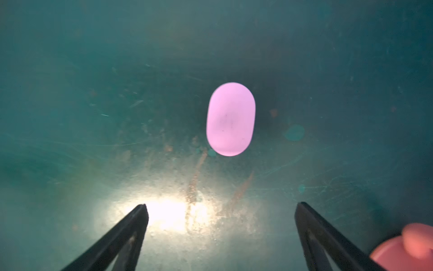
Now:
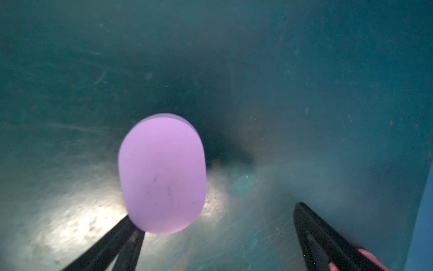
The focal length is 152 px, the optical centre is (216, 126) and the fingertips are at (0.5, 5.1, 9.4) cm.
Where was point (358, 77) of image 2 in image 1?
[406, 53]
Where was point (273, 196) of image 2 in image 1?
[320, 149]
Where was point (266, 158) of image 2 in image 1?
[313, 115]
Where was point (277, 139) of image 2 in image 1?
[324, 101]
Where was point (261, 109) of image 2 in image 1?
[309, 76]
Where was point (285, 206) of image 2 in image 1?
[332, 162]
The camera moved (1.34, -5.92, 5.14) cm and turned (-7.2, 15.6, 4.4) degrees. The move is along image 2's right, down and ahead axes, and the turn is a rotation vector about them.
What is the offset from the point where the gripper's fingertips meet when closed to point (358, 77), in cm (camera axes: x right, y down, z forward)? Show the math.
Same point in image 1: (406, 53)
Lens distortion: small, but non-square pixels can throw off triangulation
Depth by eye ≈ 12.5 cm
Right of the camera ≈ 11.7 cm
Down from the camera ≈ -3.8 cm
From the fingertips = (right, down, depth) − fingertips = (11.7, -3.8, 12.5) − (0.5, 5.1, 9.4) = (11.2, -8.9, 3.1) cm
Between the fingers? no
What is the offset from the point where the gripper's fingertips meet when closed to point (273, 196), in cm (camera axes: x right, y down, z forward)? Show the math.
Same point in image 1: (320, 149)
Lens distortion: small
Corrected for the turn = (320, 149) rotated by (7.2, -15.6, -4.4) degrees = (268, 122)
Shift in y = 122 − 196 = -74 px
Pixels from centre = 122 − 126 = -4 px
Depth = (focal length × move down − pixels from centre × move ahead) / shift = (152 × (-5.92) − (-4) × 5.14) / (-74) = (-899.84 − (-20.56)) / (-74) = -879.28 / (-74) = 11.9 cm
Right of the camera ≈ 4.5 cm
Down from the camera ≈ 5.1 cm
From the fingertips = (right, down, depth) − fingertips = (4.5, 5.1, 11.9) − (0.5, 5.1, 9.4) = (4.0, 0.0, 2.5) cm
Between the fingers? no
